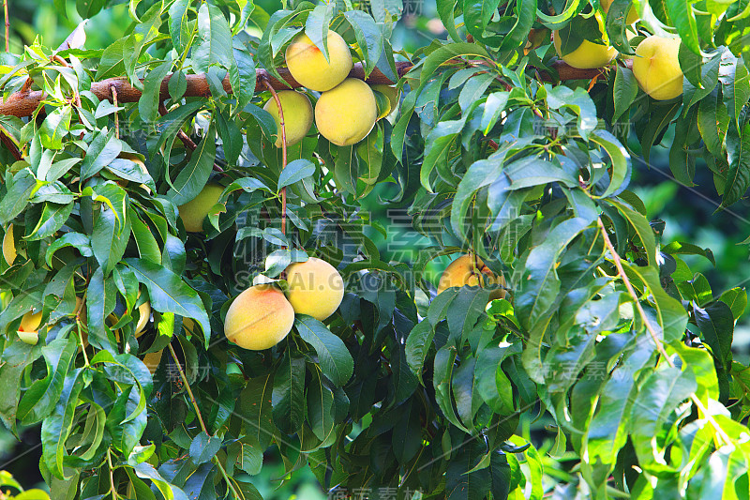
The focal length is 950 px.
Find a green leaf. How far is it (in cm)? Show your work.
Pixel: (616, 405)
Edges: (594, 462), (644, 333)
Apparent span = sqrt((644 - 594)^2 + (462 - 333)^2) = 138 px
True span ≈ 12.4 cm
Depth = focal length * true span / apparent span = 950 * 12.4 / 138 = 85.4 cm
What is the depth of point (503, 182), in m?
0.942
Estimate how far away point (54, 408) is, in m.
0.966
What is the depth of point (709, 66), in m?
1.109
